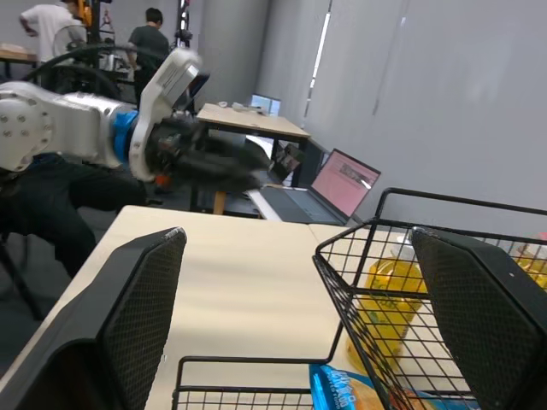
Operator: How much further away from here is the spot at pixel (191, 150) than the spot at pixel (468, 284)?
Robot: The spot at pixel (191, 150) sits 21.9 cm further back.
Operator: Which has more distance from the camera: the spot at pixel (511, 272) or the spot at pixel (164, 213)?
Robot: Probably the spot at pixel (164, 213).
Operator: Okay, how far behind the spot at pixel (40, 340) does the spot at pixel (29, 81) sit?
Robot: About 26.2 cm further away.
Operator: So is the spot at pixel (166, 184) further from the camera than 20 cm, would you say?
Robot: yes
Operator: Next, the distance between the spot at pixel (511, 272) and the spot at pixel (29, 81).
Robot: Roughly 40.4 cm.
